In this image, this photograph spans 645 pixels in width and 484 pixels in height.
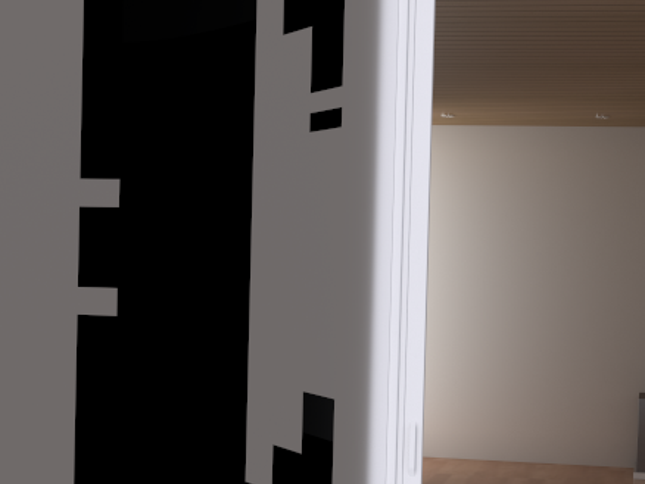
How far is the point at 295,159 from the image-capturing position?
13.9 ft

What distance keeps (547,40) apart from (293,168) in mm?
2653

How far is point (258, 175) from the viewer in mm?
4263

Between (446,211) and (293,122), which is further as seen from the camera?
(446,211)

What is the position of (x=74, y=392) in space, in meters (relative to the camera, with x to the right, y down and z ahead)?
(-0.82, 0.50, 4.40)

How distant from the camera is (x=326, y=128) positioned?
166 inches

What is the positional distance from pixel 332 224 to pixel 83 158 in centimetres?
88

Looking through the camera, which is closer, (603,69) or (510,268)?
(603,69)

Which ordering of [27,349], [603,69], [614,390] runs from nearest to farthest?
[27,349] < [603,69] < [614,390]

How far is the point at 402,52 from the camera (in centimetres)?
416

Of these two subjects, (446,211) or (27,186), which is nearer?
(27,186)

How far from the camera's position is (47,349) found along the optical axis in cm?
443

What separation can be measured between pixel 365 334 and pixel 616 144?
21.4 ft

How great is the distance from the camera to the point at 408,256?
417cm

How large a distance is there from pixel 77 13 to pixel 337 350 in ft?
4.64

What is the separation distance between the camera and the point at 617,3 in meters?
5.51

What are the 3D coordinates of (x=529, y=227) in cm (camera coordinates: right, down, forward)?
(166, -12, 1038)

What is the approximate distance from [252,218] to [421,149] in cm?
59

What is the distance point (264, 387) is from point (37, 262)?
883 mm

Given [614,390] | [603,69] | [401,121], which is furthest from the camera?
[614,390]

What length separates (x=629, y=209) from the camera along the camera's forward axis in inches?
401

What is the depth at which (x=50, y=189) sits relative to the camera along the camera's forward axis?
4.44 metres

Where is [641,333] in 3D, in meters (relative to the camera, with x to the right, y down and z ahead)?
(2.52, 0.72, 10.14)
